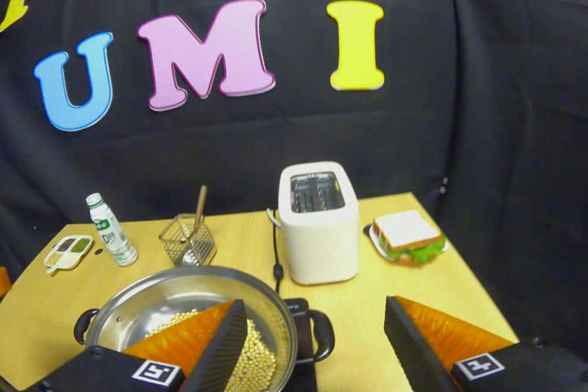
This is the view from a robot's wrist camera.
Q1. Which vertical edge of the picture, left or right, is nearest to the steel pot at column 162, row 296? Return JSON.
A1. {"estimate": "left"}

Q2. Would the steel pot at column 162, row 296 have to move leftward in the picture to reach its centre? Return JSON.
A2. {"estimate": "no"}

